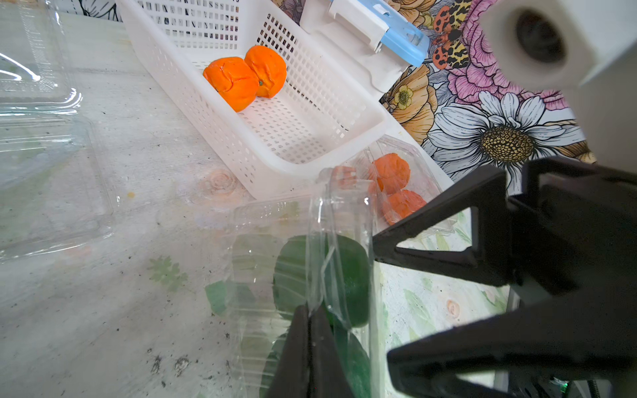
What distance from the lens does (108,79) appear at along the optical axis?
0.881 feet

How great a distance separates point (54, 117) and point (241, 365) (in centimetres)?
28.0

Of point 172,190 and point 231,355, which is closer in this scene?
point 231,355

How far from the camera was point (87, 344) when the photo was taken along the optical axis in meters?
0.148

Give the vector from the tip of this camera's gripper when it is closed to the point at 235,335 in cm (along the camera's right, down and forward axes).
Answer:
(-6.4, 6.2, 9.1)

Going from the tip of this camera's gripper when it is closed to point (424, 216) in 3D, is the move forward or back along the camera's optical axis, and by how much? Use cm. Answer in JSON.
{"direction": "forward", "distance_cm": 3.4}

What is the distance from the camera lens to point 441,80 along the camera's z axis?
604mm

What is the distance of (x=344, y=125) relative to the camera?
38.6 centimetres

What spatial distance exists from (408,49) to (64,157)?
0.437m

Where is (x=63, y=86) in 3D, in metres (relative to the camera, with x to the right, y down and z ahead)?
(-0.265, -0.106, 0.238)

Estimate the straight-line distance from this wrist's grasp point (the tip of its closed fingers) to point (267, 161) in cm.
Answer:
11.5

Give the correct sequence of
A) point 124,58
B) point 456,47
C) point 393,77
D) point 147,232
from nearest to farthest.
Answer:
point 147,232 → point 124,58 → point 393,77 → point 456,47

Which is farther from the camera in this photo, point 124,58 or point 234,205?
point 124,58

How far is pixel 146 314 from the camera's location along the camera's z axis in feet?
0.555

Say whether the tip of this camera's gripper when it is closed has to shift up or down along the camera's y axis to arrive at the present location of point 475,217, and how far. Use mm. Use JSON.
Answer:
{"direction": "up", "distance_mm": 37}

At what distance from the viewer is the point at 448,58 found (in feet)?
1.902

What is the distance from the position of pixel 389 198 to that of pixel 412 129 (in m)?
0.436

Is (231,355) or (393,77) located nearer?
(231,355)

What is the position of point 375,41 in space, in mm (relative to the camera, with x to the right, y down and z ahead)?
(101, -222, 351)

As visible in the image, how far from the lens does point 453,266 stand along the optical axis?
0.133 meters

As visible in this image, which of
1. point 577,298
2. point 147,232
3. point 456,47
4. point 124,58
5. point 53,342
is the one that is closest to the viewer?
point 577,298

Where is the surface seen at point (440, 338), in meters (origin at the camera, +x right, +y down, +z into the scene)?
(0.042, 0.045, 0.073)

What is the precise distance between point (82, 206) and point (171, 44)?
0.166m

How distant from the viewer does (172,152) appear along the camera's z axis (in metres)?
0.253

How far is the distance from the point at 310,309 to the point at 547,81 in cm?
10.7

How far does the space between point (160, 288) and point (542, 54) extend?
0.252m

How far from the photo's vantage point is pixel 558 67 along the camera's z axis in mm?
67
